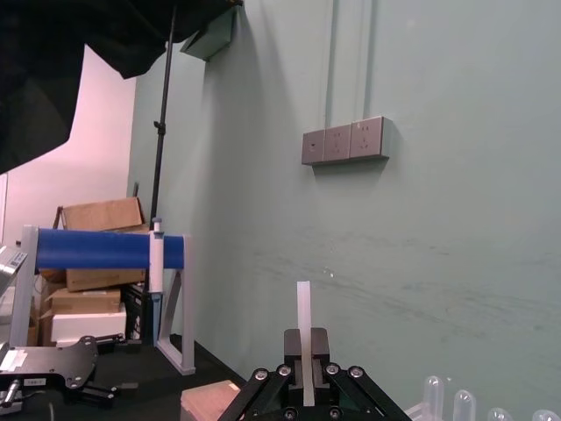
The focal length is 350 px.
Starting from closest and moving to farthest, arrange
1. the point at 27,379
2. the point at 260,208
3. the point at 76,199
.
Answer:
1. the point at 27,379
2. the point at 260,208
3. the point at 76,199

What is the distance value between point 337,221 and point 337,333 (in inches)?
11.16

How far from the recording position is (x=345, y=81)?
0.899m

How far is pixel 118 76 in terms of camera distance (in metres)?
2.526

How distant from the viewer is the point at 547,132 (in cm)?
54.9

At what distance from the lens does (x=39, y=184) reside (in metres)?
2.290

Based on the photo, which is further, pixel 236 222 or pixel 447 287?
pixel 236 222

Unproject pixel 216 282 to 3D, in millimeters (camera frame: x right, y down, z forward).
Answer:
(-267, 266, 1377)

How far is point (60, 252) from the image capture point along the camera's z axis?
591 mm

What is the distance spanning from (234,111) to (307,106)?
43.7 cm

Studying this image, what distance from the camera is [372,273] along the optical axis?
2.616 ft

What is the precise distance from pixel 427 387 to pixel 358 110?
28.43 inches

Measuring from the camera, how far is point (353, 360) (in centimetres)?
82.2

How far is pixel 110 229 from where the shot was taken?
1.750m

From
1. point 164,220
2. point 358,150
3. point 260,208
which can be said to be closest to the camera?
point 358,150

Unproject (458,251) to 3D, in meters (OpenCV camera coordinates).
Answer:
(0.328, 0.066, 0.647)

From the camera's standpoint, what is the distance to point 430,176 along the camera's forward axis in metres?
0.699

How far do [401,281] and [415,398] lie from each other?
9.21 inches

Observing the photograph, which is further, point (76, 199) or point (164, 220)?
point (76, 199)

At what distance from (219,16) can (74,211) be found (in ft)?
3.778

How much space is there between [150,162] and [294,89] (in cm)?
147.6

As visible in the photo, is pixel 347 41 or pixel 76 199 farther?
pixel 76 199

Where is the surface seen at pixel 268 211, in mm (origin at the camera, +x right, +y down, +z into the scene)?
(-50, -14, 1130)
